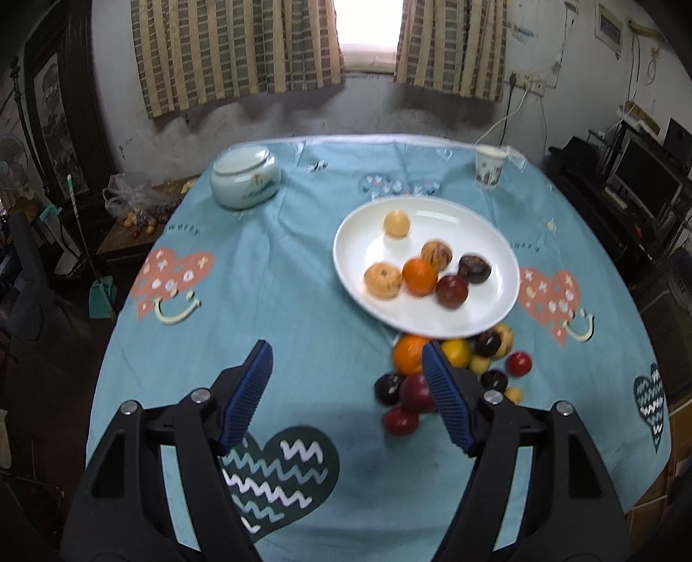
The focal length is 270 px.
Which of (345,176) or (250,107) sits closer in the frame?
(345,176)

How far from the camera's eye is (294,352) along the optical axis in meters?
0.277

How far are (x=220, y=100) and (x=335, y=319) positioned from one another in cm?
111.1

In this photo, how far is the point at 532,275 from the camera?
339 mm

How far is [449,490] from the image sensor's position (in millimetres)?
177

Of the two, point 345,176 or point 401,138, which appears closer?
point 345,176

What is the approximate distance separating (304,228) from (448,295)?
23.6 centimetres

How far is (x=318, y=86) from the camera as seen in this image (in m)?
0.786

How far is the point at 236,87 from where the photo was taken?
2.462ft

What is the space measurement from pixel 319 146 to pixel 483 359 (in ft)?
1.883

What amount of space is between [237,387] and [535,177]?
0.747 metres

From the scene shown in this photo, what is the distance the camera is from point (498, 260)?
33.9 centimetres

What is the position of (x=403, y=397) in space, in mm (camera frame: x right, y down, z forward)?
(50, 107, 210)

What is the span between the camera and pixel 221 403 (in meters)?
0.071

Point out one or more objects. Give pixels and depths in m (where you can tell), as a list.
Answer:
- plastic bag (133, 212): 0.838 m
- paper cup (488, 166): 0.457 m
- white plate (471, 235): 0.379 m
- pale lidded jar (245, 177): 0.402 m
- dark red plum (452, 292): 0.282 m
- monitor (639, 185)

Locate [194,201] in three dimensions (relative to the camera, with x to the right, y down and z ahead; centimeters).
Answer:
(-30.3, -14.6, 45.6)

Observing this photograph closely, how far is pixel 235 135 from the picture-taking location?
1004 millimetres

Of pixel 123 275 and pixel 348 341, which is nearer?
pixel 348 341
